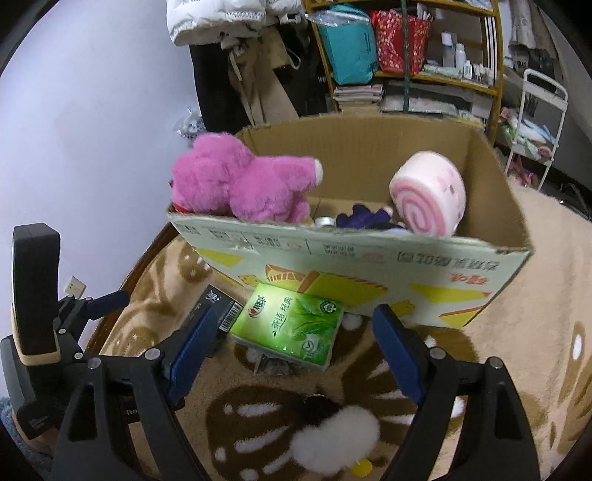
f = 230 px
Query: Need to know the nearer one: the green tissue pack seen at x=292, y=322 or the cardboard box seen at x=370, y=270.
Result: cardboard box
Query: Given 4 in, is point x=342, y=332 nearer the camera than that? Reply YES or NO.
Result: NO
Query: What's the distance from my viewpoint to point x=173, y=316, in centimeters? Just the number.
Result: 25.3
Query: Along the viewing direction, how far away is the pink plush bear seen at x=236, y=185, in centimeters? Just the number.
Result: 14.9
